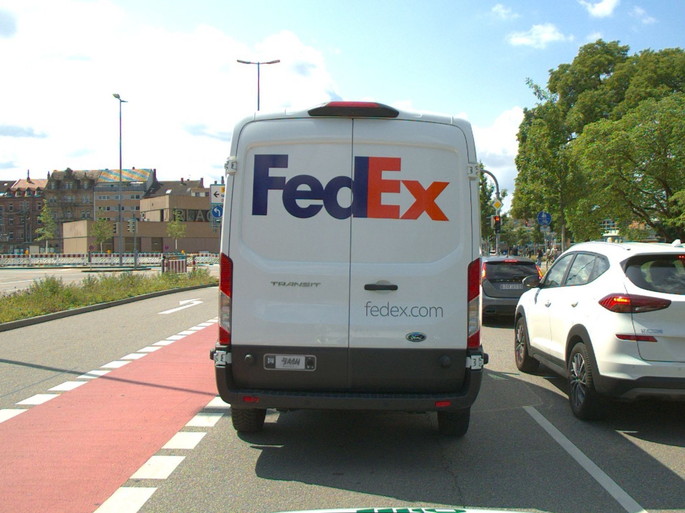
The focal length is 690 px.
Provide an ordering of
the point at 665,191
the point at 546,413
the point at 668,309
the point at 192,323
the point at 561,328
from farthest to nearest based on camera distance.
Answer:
the point at 665,191 > the point at 192,323 > the point at 561,328 > the point at 546,413 > the point at 668,309

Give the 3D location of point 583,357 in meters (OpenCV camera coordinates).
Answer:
(2.30, 0.92, 6.51)

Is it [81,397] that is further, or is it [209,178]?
[209,178]

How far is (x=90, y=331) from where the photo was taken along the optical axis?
506 inches

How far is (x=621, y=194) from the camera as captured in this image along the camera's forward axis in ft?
105

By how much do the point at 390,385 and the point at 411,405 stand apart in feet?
0.62

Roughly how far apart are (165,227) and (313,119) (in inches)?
3079

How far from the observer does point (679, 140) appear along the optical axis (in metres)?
28.7

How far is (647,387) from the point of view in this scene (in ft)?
18.7

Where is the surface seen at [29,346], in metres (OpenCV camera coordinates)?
(-4.78, 1.32, 10.83)

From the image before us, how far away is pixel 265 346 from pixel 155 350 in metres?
6.24

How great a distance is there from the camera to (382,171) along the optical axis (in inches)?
196

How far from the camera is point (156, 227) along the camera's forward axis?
262 feet

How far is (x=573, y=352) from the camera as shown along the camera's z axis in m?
6.74

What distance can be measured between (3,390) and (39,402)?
79cm

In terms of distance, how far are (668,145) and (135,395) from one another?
2760 cm

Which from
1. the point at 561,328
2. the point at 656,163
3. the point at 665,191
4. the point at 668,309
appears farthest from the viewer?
the point at 665,191

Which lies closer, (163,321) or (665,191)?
(163,321)

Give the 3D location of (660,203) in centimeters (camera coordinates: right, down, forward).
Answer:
(1548, -248, 3299)

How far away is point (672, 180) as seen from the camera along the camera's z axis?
31141mm

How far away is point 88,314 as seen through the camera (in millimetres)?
15806

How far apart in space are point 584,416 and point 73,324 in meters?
10.7

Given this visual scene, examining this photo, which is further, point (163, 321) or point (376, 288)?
point (163, 321)
